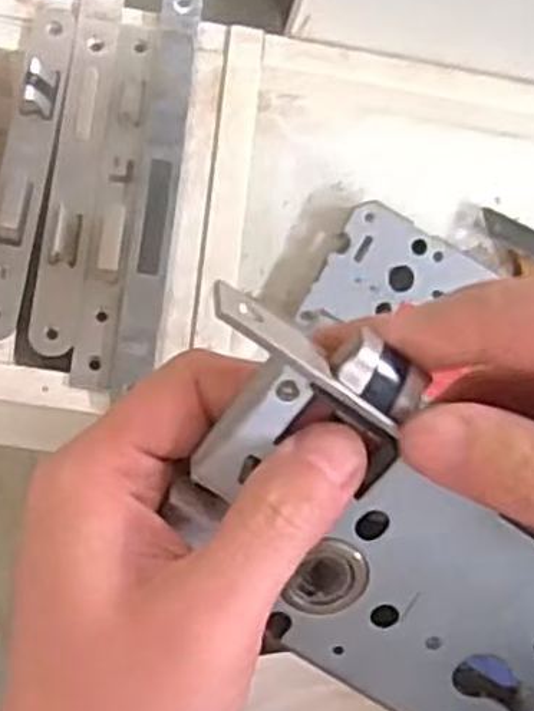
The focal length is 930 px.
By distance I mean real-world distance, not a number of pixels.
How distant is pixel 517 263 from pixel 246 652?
1.291 ft

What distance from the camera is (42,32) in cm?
49.0

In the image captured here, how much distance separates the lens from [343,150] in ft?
1.771

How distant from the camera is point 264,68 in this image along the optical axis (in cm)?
51.7

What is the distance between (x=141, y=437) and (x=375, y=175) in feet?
1.133

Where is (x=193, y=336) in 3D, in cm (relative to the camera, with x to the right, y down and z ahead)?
(-3.7, -0.8, 45.9)

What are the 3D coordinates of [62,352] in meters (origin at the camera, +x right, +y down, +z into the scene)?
(-0.097, 0.000, 0.437)

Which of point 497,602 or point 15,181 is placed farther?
point 15,181

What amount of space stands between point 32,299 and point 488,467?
28.2 cm

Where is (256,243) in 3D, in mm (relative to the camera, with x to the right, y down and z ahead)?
(-7, -59, 531)

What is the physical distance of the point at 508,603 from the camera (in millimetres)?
251

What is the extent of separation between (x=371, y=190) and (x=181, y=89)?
0.397 ft

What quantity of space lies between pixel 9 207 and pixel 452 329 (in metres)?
0.284

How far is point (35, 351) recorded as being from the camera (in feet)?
1.423

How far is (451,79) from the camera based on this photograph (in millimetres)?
530

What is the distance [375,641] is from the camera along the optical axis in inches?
9.99

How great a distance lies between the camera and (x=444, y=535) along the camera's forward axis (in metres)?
0.241

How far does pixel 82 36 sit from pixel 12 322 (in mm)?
157

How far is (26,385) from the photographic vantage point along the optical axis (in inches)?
16.96
